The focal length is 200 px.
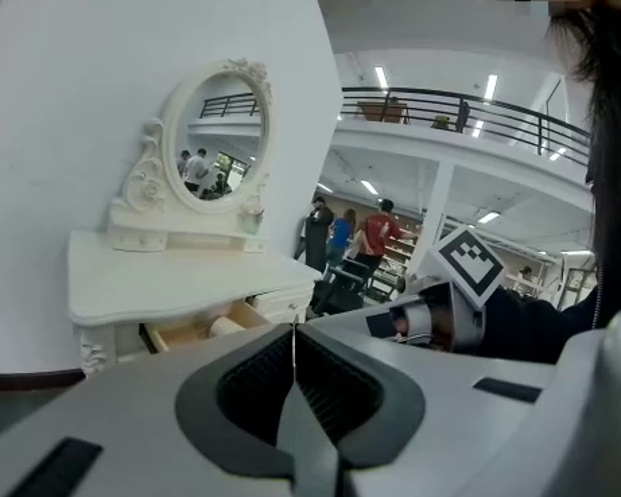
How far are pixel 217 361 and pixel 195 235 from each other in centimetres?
75.9

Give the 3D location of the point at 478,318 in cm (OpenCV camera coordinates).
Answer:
(12.9, 5.7, 13.1)

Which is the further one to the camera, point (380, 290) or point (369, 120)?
point (380, 290)

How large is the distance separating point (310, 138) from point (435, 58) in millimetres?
4559

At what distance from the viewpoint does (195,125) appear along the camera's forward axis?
625 mm

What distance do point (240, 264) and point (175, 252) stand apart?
247 millimetres

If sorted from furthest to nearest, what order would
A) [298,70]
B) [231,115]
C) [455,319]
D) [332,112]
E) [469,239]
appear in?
[332,112], [298,70], [231,115], [469,239], [455,319]

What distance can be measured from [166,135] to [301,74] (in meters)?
0.837

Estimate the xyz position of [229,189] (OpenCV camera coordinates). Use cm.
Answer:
(-38.3, -27.7, 89.1)

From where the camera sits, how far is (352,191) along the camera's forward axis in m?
5.123

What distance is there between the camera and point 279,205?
3.908ft

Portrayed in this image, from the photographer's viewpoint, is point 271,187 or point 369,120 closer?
point 271,187

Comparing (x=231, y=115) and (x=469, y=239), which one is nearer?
(x=469, y=239)

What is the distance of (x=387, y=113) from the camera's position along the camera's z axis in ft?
9.551

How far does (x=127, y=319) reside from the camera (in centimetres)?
29.6

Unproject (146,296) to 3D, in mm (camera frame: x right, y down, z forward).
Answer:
(-354, 115, 366)

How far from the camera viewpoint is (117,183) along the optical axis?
1.579ft

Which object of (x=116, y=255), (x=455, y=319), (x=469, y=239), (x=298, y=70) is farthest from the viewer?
(x=298, y=70)

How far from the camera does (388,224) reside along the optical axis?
272.8cm

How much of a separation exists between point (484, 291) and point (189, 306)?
0.511 meters

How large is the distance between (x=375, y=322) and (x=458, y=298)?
0.219 feet

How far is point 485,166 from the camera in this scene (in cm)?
219.5

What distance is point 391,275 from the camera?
11.906 ft
